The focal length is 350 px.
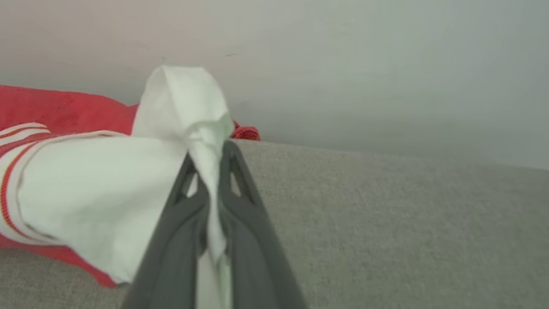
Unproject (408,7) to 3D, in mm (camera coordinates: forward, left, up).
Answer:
(319, -116, 128)

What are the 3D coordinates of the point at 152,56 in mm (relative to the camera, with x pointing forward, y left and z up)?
(336, 124, 100)

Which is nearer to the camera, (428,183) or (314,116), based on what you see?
(428,183)

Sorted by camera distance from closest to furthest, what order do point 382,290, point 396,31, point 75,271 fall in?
point 75,271 → point 382,290 → point 396,31

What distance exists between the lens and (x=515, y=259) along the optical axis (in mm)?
224

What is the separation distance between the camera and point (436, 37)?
344 mm

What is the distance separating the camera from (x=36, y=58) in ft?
1.067

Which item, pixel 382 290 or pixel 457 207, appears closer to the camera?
pixel 382 290

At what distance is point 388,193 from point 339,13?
0.553ft

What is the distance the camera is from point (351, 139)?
17.56 inches

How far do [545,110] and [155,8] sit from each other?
429 millimetres

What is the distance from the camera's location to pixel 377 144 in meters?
0.454

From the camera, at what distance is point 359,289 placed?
19.0 centimetres

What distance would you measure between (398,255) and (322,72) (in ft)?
0.690

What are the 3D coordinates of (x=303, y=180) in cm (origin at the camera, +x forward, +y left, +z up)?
(23.6, -1.8, -1.7)

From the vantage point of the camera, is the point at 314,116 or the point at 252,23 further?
the point at 314,116

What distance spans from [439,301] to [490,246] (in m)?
0.057

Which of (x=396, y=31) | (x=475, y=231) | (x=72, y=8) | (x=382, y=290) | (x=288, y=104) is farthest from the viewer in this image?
(x=288, y=104)

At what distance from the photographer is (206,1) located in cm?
29.7

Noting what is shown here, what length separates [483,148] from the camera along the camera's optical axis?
472 mm

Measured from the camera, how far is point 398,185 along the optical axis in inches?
9.82

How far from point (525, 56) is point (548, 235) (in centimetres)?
20.3

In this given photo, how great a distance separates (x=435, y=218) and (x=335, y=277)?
82 mm
